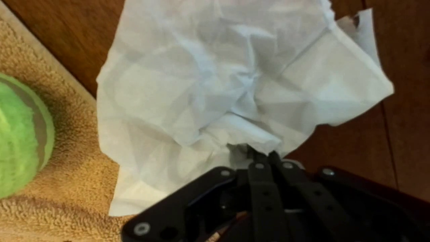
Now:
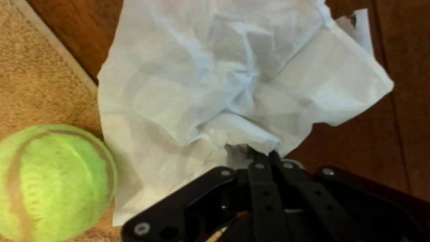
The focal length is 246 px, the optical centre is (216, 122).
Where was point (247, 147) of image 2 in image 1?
moved
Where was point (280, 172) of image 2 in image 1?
on the gripper
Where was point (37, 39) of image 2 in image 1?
out of view
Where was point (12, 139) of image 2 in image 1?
out of view
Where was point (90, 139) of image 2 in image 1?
[12, 85]
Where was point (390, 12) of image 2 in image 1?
out of view
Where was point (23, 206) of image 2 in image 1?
out of view
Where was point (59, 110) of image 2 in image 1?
out of view
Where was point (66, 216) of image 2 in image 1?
out of view
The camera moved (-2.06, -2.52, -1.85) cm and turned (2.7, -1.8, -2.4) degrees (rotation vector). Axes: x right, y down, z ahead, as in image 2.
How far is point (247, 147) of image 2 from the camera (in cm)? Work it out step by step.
Same point in image 1: it moved, so can't triangulate
Estimated depth ~ 14.4 cm
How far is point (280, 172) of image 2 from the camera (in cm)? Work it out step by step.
Same point in image 1: it moves with the camera, so can't triangulate
Estimated depth ~ 12.2 cm
